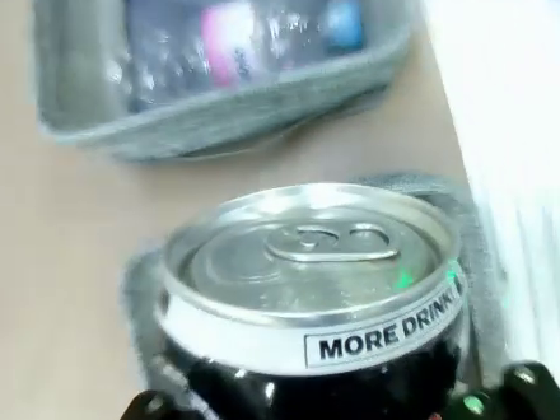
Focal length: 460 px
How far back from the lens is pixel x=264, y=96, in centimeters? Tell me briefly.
Approximately 24.4 centimetres.
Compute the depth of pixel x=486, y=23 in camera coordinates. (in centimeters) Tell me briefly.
42.0 centimetres.
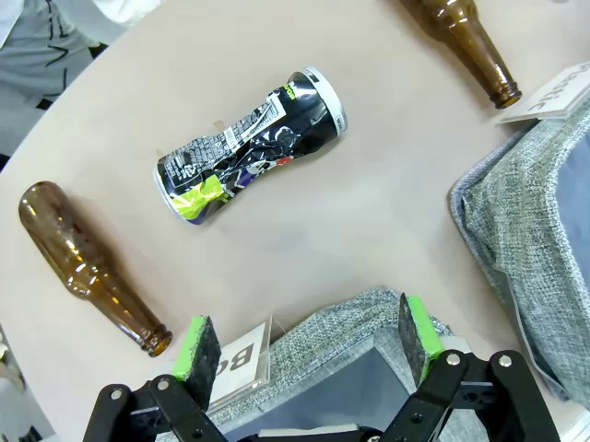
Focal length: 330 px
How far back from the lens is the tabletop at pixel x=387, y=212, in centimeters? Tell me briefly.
Approximately 23.9 centimetres.
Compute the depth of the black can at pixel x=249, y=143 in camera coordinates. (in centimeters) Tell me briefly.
21.3 centimetres.
